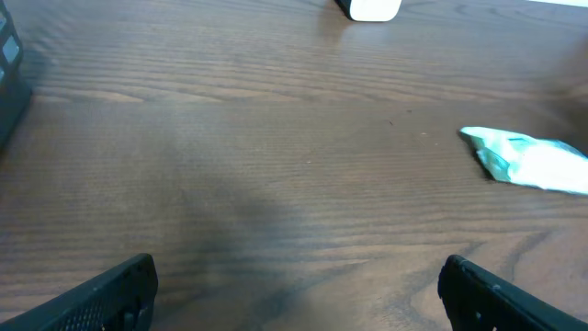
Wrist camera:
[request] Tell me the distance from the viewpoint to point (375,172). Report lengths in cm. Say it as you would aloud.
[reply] Twenty-eight centimetres.
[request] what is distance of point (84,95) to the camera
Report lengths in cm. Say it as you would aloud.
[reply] Twenty-six centimetres.
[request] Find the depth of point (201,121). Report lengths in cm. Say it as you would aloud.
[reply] Twenty-seven centimetres.
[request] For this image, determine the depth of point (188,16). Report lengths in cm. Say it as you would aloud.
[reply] Thirty-seven centimetres.
